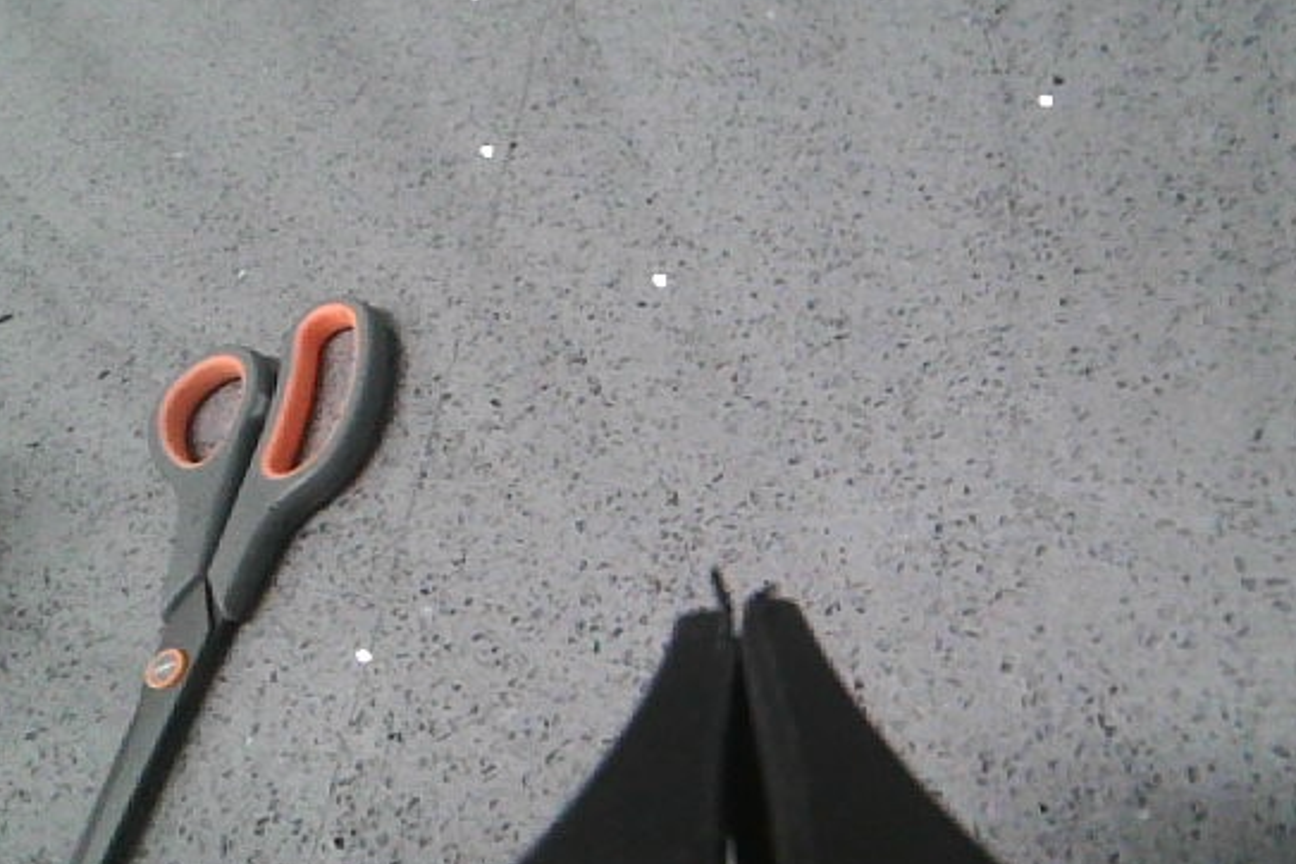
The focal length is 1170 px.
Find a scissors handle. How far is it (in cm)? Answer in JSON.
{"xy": [289, 483], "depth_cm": 32.2}
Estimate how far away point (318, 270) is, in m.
0.397
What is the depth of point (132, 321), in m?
0.413
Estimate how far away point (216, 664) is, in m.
0.304
